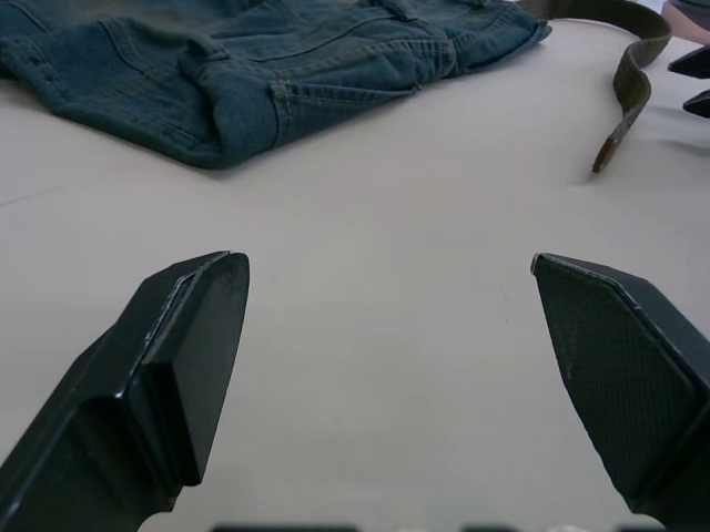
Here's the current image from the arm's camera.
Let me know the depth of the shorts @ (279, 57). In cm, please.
roughly 33.3 cm
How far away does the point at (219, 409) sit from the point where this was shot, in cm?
roughly 7.6 cm
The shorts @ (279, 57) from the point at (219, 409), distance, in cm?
roughly 31.9 cm
